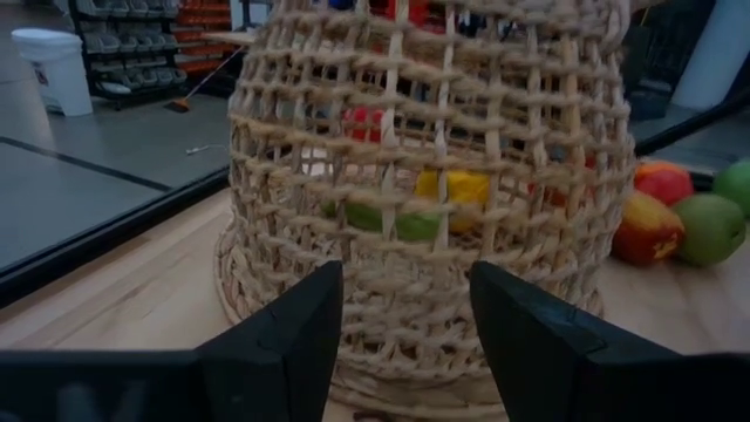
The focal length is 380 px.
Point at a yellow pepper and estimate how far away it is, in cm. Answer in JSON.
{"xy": [466, 183], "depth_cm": 19.9}
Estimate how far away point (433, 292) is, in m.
0.202
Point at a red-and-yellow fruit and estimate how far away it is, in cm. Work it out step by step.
Position in the image: (649, 235)
Endpoints: (632, 263), (662, 204)
Size in pixels = sqrt((662 - 632)^2 + (263 - 204)^2) = 66 px
Actual size ≈ 7.3 cm
Depth = focal length * actual size / size in pixels = 380 * 7.3 / 66 = 42.0 cm
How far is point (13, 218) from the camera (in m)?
1.840
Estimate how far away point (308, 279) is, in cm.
9.1
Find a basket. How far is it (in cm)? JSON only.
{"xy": [496, 103], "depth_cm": 19.5}
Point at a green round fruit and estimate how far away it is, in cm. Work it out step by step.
Position in the image: (711, 217)
Endpoints: (707, 194), (714, 264)
Size in pixels = sqrt((714 - 707)^2 + (264 - 194)^2) = 70 px
Actual size ≈ 7.9 cm
Depth = focal length * actual size / size in pixels = 380 * 7.9 / 70 = 42.9 cm
